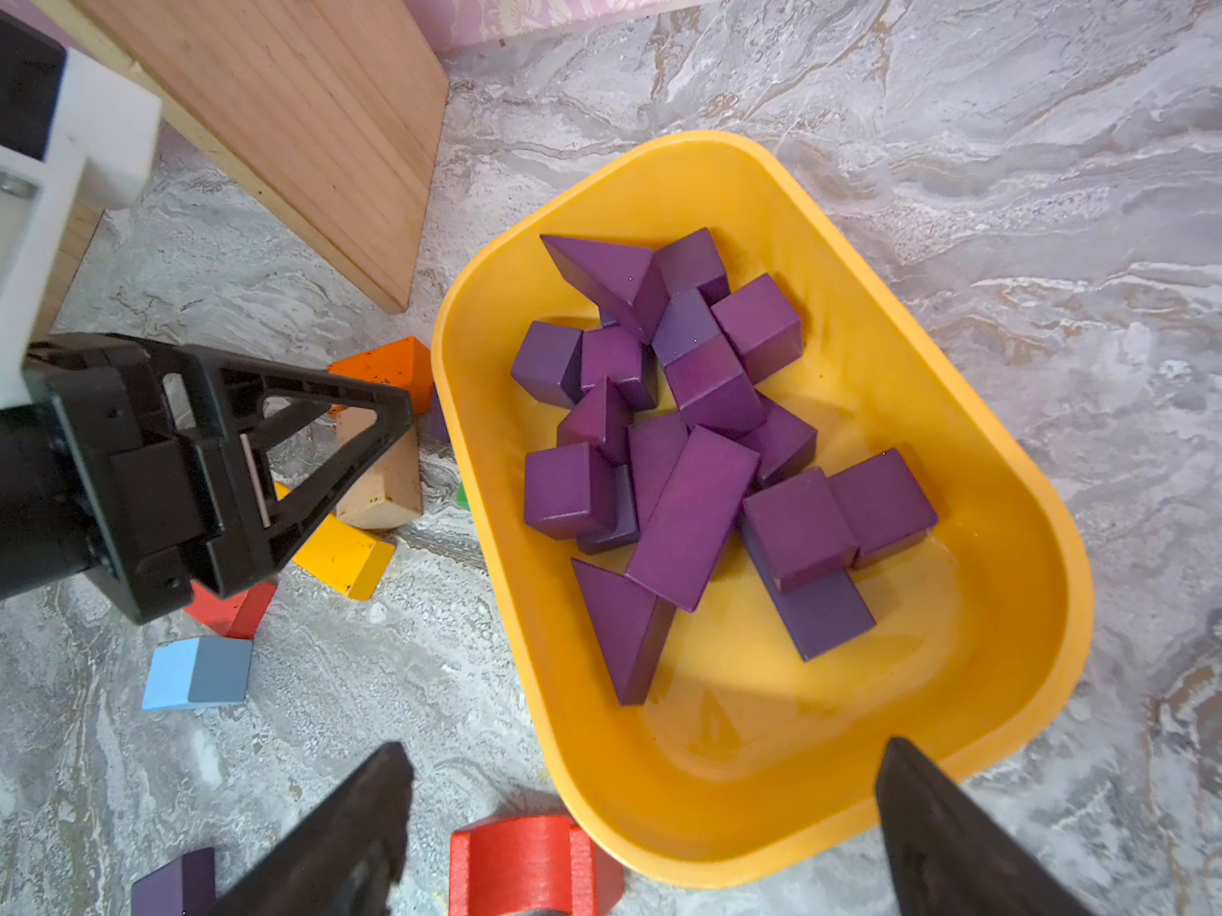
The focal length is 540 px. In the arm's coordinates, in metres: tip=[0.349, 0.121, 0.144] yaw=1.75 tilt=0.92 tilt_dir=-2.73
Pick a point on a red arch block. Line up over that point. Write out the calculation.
Red arch block: pixel (519, 862)
Going straight down, the gripper lands at: (732, 747)
Gap right in the image: about -0.081 m
Gap up in the image: about -0.038 m
Image right, in the arm's axes = (cos(yaw), sin(yaw)) = (cos(1.75), sin(1.75)) = (-0.178, 0.984)
Image up, in the arm's axes = (-sin(yaw), cos(yaw)) = (-0.984, -0.178)
Move = gap right * image right + gap up * image up = -0.081 * (-0.178, 0.984) + (-0.038) * (-0.984, -0.178) = (0.052, -0.073) m
Target = tip + move = (0.349, 0.121) + (0.052, -0.073) = (0.401, 0.048) m
Length of the move = sqrt(0.052^2 + (-0.073)^2) = 0.090 m
Already lined up (within 0.02 m)? 0.090 >= 0.02, so no
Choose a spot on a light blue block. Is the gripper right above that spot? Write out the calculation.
Light blue block: pixel (198, 672)
Going straight down, the gripper lands at: (732, 747)
Gap right in the image: about -0.256 m
Gap up in the image: about 0.027 m
Image right, in the arm's axes = (cos(yaw), sin(yaw)) = (cos(1.75), sin(1.75)) = (-0.178, 0.984)
Image up, in the arm's axes = (-sin(yaw), cos(yaw)) = (-0.984, -0.178)
Move = gap right * image right + gap up * image up = -0.256 * (-0.178, 0.984) + 0.027 * (-0.984, -0.178) = (0.019, -0.257) m
Target = tip + move = (0.349, 0.121) + (0.019, -0.257) = (0.368, -0.136) m
Length of the move = sqrt(0.019^2 + (-0.257)^2) = 0.258 m
Lined up (within 0.02 m)? 0.258 >= 0.02, so no
